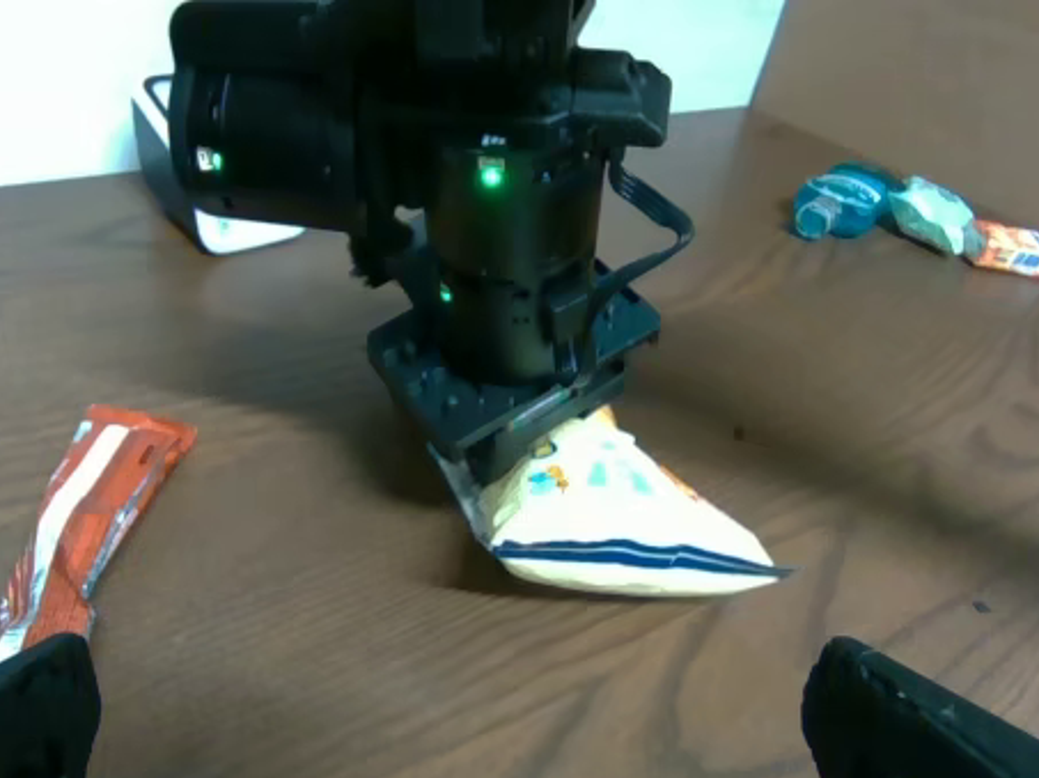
### If I put my fingers on the right side of the bottle at 840,205, from the camera's view, are they between the bottle at 840,205 and the orange packet at 127,448?
A: no B: yes
A: no

### If a fog effect that thickens with distance were added to this image, which of the orange packet at 127,448 or the bottle at 840,205 would stay more clearly visible?
A: the bottle B: the orange packet
B: the orange packet

### To put the orange packet at 127,448 dead centre, is aiming the camera a bit more to the left the correct fix?
A: yes B: no
A: yes

### Would the lens need a shorter focus distance for the orange packet at 127,448 than for the bottle at 840,205?
A: no B: yes
B: yes

### Of two statements, 'the bottle at 840,205 is left of the centre' and 'the bottle at 840,205 is right of the centre', which is false, the second or the first?
A: the second B: the first
B: the first

